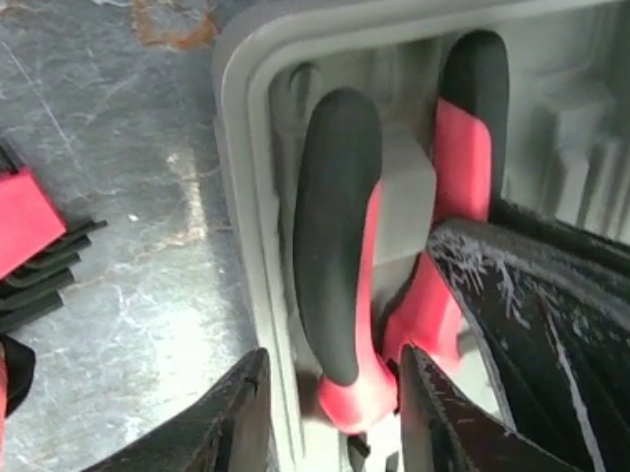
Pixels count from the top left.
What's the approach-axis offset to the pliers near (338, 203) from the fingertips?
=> I'd say 17 millimetres.
